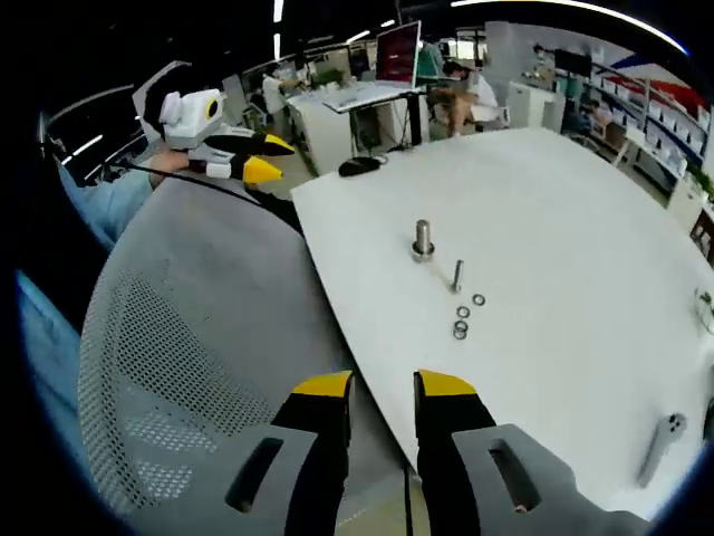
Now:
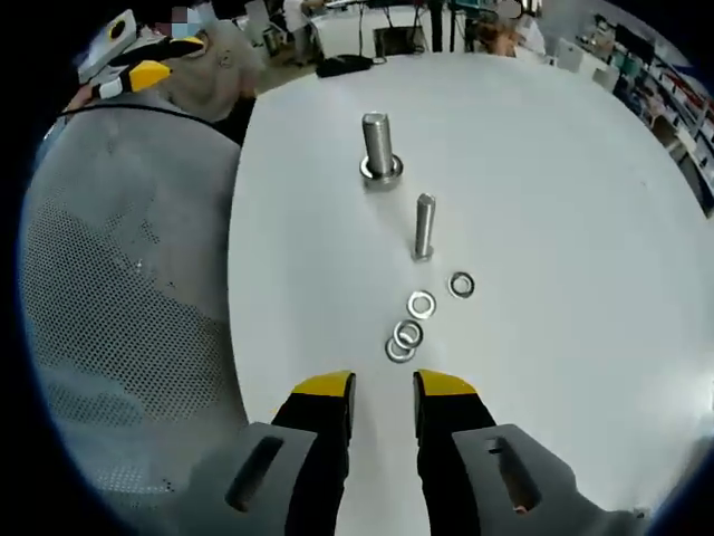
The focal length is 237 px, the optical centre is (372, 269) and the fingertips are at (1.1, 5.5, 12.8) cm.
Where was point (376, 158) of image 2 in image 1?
[422, 243]
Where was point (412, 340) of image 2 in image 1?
[455, 344]
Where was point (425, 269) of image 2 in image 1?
[458, 296]
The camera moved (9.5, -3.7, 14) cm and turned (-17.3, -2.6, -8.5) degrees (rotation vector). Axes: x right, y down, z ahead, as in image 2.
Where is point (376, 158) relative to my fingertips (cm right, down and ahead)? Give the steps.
Same point in image 1: (422, 243)
Lens distortion: small
Without the rotation = (422, 243) rotated by (17.3, 2.6, 8.5) degrees = (447, 175)
Parallax in x = 447 − 376 = 71 px
Pixels from centre = 447 − 372 = 75 px
Depth = (focal length × move right − pixels from centre × move ahead) ÷ parallax = (237 × 9.5 − 75 × 14) ÷ 71 = (2251.5 − 1050) ÷ 71 = 1201.5 ÷ 71 = 16.9 cm
Right of the camera ≈ 0.3 cm
Down from the camera ≈ -8.6 cm
Offset = (right, down, depth) − fingertips = (0.3, -8.6, 16.9) − (1.1, 5.5, 12.8) = (-0.8, -14.1, 4.1) cm
Would closing now pinch that exact spot? no
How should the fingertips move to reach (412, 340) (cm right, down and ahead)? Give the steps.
Same point in image 1: (455, 344)
Lens distortion: too large to triangulate
Depth ≈ 14.7 cm
Right of the camera ≈ 2.6 cm
Down from the camera ≈ 4.6 cm
Offset = (right, down, depth) − fingertips = (2.6, 4.6, 14.7) − (1.1, 5.5, 12.8) = (1.5, -0.9, 1.9) cm
Would closing now pinch that exact spot? no
